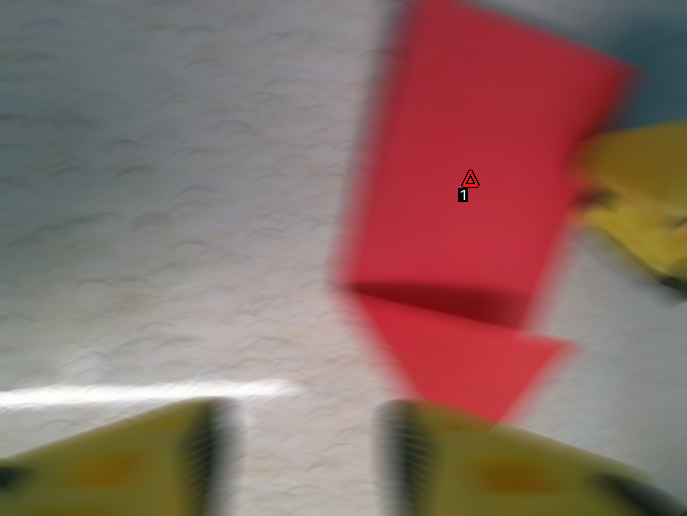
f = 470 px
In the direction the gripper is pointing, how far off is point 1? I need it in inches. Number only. 3.9
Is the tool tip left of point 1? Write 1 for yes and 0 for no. 1
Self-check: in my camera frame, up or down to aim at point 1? up
